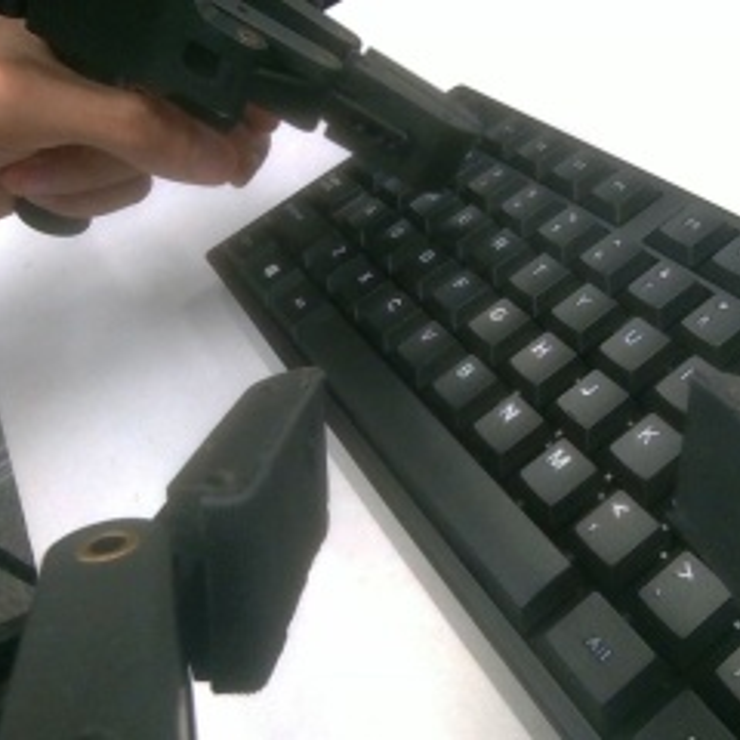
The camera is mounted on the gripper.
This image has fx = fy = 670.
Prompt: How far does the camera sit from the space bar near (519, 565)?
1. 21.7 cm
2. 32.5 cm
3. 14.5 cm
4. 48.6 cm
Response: 3

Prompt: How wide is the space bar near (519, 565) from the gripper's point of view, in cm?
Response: 1.7 cm

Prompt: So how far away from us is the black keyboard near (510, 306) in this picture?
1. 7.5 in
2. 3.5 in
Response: 1

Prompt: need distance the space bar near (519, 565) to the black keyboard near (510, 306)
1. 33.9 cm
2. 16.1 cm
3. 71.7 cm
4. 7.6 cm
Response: 4

